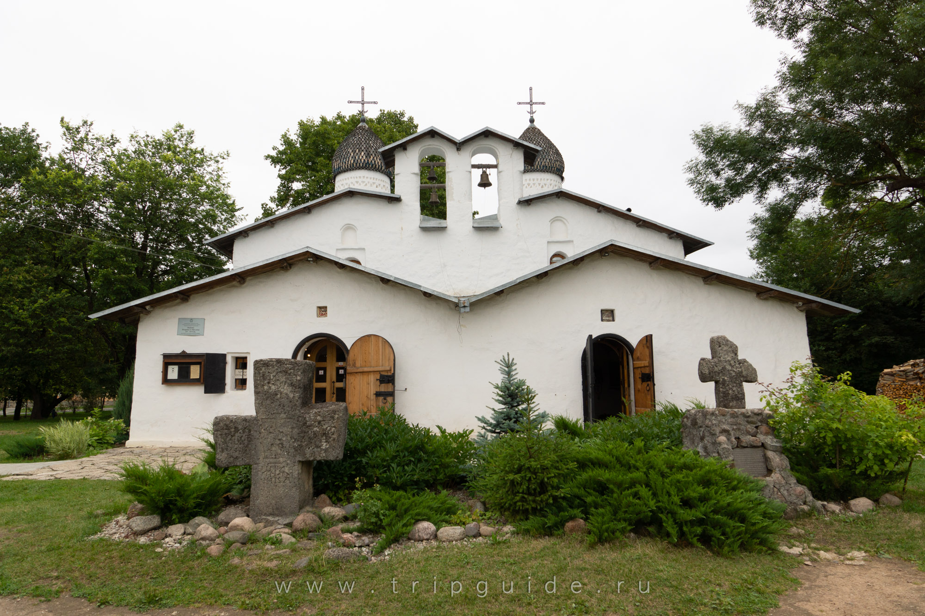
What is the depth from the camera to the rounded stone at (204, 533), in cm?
483.6
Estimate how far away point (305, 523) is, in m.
5.086
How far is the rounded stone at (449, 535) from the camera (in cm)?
490.6
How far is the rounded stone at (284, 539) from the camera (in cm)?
477.3
